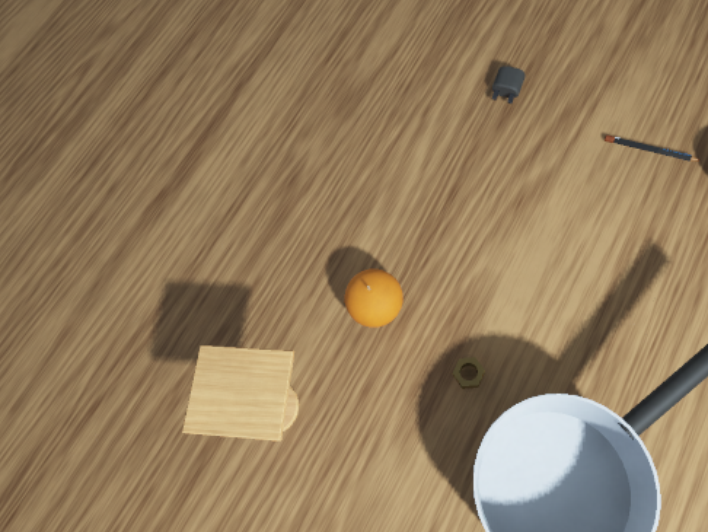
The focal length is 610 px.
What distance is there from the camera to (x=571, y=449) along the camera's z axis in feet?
2.140

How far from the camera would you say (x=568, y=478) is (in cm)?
64.3

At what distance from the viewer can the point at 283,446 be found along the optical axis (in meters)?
0.717

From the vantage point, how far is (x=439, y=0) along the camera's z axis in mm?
914

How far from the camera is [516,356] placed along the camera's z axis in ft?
2.306

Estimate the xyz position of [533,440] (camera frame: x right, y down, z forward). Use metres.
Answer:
(0.199, 0.193, 0.663)

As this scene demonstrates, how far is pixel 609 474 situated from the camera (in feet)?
2.088

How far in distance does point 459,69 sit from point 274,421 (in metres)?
0.556

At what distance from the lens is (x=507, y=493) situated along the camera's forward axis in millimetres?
649

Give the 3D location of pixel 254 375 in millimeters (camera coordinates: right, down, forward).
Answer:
(-101, 111, 629)

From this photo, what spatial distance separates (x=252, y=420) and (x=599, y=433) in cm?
37.2

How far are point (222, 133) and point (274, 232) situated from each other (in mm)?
187

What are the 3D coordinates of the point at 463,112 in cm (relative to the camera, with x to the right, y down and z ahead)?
(15.4, -21.4, 83.5)

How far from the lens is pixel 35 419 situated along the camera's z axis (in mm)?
788

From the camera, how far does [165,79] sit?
3.126 feet

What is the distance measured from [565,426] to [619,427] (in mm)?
84
